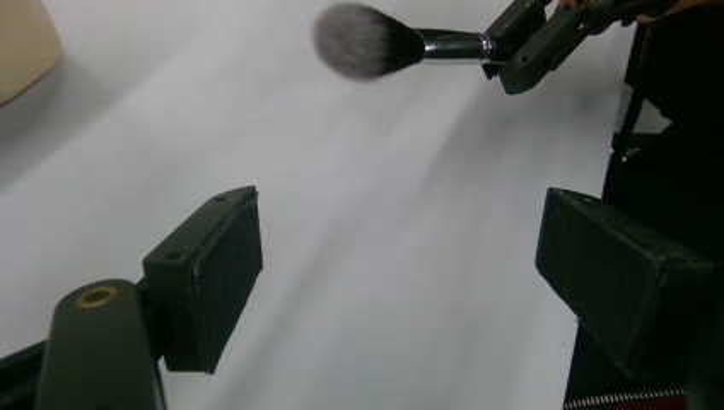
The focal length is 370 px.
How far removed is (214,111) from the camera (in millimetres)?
205

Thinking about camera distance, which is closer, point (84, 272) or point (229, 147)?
point (84, 272)

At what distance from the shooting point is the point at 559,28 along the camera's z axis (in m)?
0.16

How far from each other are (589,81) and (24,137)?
15.40 inches

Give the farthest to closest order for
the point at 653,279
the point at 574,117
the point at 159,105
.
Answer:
the point at 574,117, the point at 159,105, the point at 653,279

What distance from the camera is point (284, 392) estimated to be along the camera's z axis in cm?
16.7

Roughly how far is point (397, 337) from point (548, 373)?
0.314 feet

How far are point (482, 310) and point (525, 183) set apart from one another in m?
0.10

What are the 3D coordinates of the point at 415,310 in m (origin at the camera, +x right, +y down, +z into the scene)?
(0.029, 0.057, 0.201)

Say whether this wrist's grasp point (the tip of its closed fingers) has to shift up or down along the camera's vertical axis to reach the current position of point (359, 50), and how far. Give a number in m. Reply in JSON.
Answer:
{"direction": "up", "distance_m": 0.050}

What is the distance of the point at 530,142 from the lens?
272 mm

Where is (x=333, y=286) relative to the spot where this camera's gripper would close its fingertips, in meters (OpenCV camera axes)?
(-0.024, 0.040, 0.080)

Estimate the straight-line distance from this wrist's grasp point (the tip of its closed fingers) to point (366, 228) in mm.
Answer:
98

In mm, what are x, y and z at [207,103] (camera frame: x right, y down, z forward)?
(-86, -57, 205)

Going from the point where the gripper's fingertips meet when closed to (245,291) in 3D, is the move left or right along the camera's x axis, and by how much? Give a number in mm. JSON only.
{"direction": "left", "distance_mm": 38}

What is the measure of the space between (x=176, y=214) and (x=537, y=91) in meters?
0.27

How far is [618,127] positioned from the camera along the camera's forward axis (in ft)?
1.02

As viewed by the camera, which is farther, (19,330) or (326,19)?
(19,330)

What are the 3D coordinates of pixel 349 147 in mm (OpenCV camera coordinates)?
(-8, -35, 223)

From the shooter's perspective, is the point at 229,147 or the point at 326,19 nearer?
the point at 326,19

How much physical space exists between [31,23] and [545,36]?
222 mm

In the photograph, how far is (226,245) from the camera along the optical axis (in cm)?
7.9

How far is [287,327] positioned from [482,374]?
0.11 metres

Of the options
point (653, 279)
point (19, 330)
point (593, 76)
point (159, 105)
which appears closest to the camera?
point (653, 279)

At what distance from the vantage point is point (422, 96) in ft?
0.84

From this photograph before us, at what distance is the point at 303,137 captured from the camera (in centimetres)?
21.6

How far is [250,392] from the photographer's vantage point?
0.534 feet
